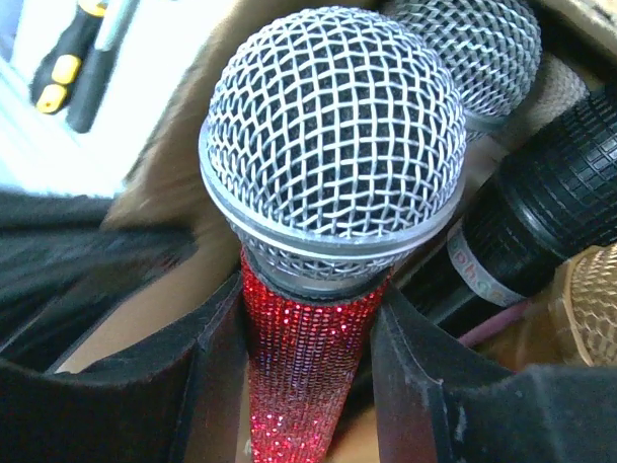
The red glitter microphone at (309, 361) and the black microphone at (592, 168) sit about 3.6 inches from each other.
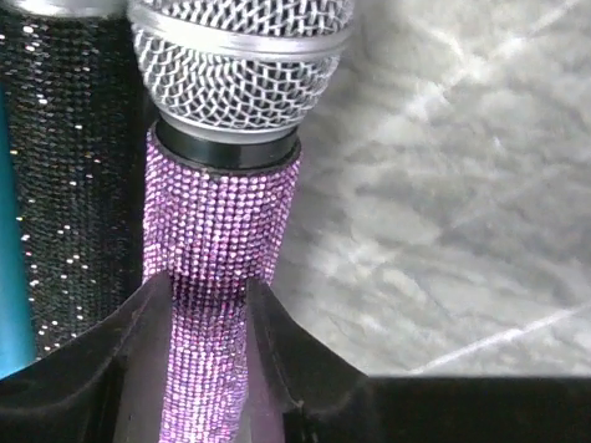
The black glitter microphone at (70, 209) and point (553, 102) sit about 5.2 inches from each other.
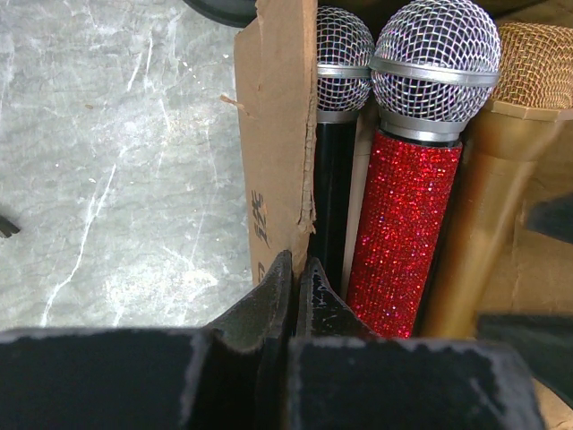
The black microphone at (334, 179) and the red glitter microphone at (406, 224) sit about 1.6 inches from each other.
